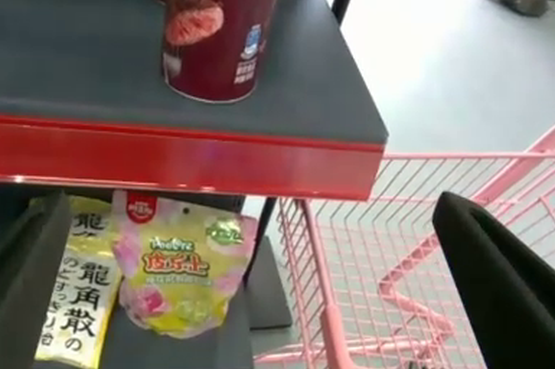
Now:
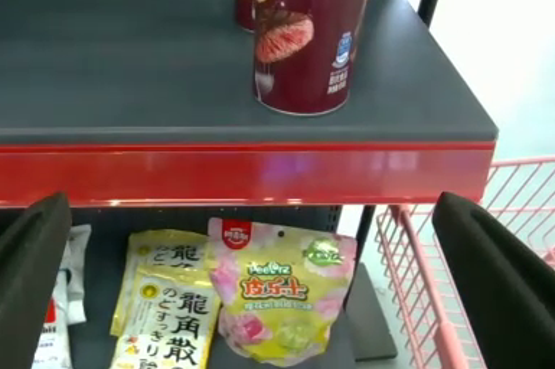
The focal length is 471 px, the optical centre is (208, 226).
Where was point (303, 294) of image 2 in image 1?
[204, 271]
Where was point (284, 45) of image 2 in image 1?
[194, 30]
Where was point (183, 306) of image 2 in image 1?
[84, 276]
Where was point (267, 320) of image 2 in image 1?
[167, 294]
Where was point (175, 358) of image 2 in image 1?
[72, 329]
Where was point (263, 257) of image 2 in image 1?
[166, 232]
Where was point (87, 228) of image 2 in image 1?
out of view
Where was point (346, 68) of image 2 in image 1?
[254, 59]
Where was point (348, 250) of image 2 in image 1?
[249, 230]
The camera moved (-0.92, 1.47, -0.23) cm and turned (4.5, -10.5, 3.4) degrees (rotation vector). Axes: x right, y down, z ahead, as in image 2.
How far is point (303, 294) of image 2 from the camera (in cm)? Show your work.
Match in image 1: (204, 271)
Lens distortion: small
Corrected for the turn = (204, 271) rotated by (-4.5, 10.5, -3.4) degrees = (295, 307)
Disparity in y = 307 - 294 = 13 px
Pixels from centre = 307 - 226 = 81 px
Depth = (focal length × move down - pixels from centre × move ahead) / disparity = (471 × 1.47 - 81 × (-0.23)) / 13 = (692.37 - (-18.63)) / 13 = 711 / 13 = 54.7 cm
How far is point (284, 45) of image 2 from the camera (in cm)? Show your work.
Match in image 1: (194, 30)
Lens distortion: small
Corrected for the turn = (194, 30) rotated by (-4.5, 10.5, -3.4) degrees = (270, 69)
Disparity in y = 69 - 45 = 24 px
Pixels from centre = 69 - 226 = -157 px
Depth = (focal length × move down - pixels from centre × move ahead) / disparity = (471 × 1.47 - (-157) × (-0.23)) / 24 = (692.37 - 36.11) / 24 = 656.26 / 24 = 27.3 cm
